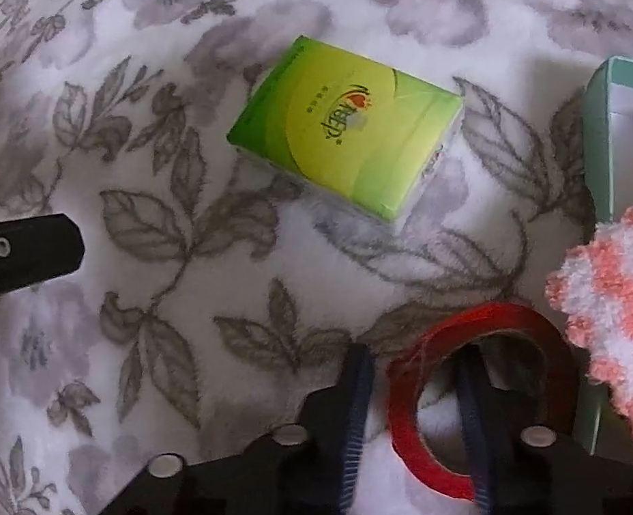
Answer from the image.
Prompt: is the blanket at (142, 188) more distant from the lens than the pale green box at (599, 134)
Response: Yes

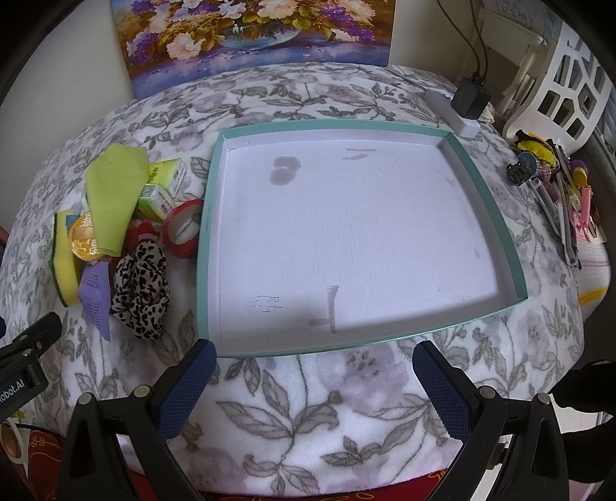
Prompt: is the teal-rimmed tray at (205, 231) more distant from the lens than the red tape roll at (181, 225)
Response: No

